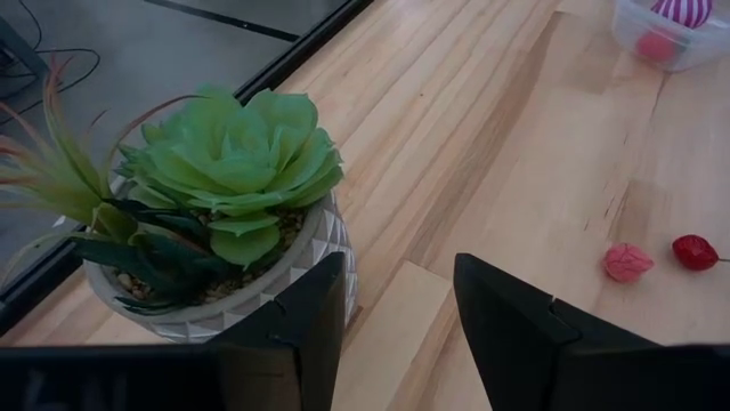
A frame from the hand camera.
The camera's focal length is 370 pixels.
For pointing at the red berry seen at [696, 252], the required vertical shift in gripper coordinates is down.
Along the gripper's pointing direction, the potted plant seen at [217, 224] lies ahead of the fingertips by 0.040 m.
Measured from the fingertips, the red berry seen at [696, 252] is 0.269 m away.
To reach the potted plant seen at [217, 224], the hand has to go left.
